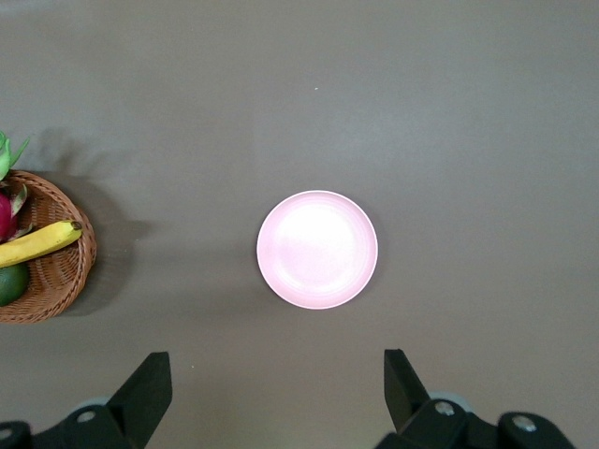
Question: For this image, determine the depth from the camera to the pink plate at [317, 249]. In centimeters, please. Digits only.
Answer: 60.9

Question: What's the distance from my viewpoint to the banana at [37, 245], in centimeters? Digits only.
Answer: 53.6

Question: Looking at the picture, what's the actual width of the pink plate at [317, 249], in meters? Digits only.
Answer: 0.197

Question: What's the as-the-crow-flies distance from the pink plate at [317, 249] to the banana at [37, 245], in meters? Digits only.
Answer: 0.427

